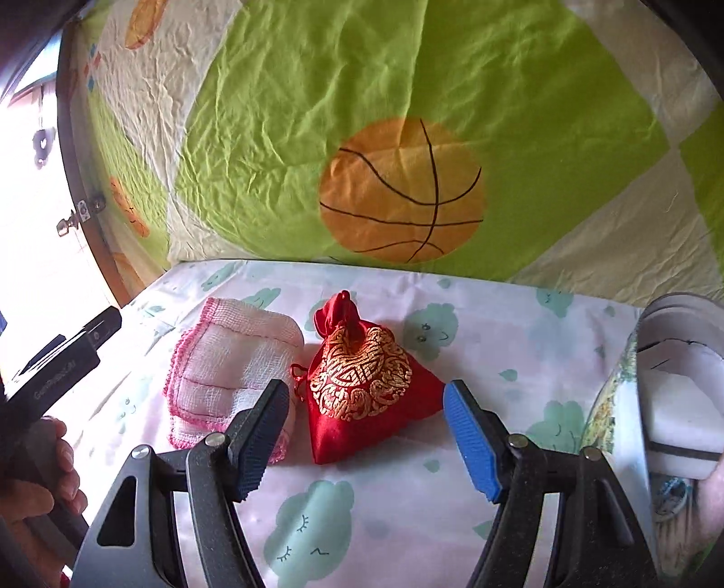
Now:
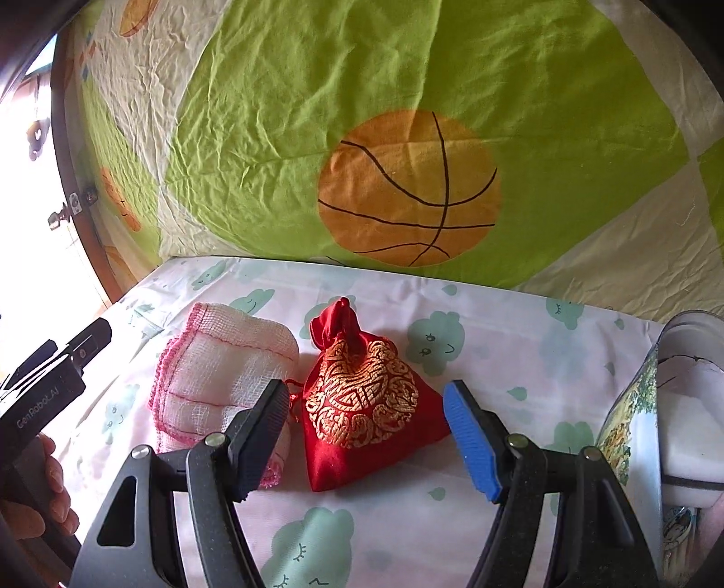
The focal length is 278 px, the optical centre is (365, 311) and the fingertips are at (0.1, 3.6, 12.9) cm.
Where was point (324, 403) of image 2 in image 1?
[326, 381]
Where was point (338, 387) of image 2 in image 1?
[338, 366]
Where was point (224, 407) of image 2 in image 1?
[235, 390]
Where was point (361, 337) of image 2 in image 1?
[361, 325]
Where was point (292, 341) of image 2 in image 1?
[298, 331]
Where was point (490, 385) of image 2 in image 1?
[482, 368]
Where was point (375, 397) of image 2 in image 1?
[372, 374]
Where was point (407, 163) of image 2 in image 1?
[399, 166]
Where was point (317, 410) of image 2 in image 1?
[320, 388]
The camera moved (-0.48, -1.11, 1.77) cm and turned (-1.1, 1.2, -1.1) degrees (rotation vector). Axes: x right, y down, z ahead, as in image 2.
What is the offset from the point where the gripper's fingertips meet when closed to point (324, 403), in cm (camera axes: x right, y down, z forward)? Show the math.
Same point in image 1: (326, 381)
Lens distortion: too large to triangulate
Estimated depth ≈ 13.9 cm
Right of the camera ≈ -2.1 cm
Down from the camera ≈ 4.8 cm
Offset = (right, down, depth) - fingertips = (-2.1, 4.8, 13.9) - (0.1, 3.6, 12.9) = (-2.2, 1.2, 1.0) cm
Is that point where the fingertips would close? maybe
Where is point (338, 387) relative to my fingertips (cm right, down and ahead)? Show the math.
Same point in image 1: (338, 366)
Lens distortion: small
Corrected for the turn = (338, 366) rotated by (1.1, -1.2, 1.1) degrees = (331, 360)
Shift in y = 360 - 387 = -27 px
Pixels from centre = 360 - 311 = 49 px
Depth = (focal length · move down - pixels from centre · move ahead) / shift = (278 · (-1.11) - 49 · 1.77) / (-27) = (-308.58 - 86.73) / (-27) = -395.31 / (-27) = 14.6 cm
Right of the camera = (x - centre x) · depth / focal length = (338 - 365) · 14.6 / 278 = -1.4 cm
Down from the camera = (y - centre y) · depth / focal length = (387 - 311) · 14.6 / 278 = 4.0 cm
Offset = (right, down, depth) - fingertips = (-1.4, 4.0, 14.6) - (0.1, 3.6, 12.9) = (-1.5, 0.4, 1.7) cm
Is that point where the fingertips would close? no
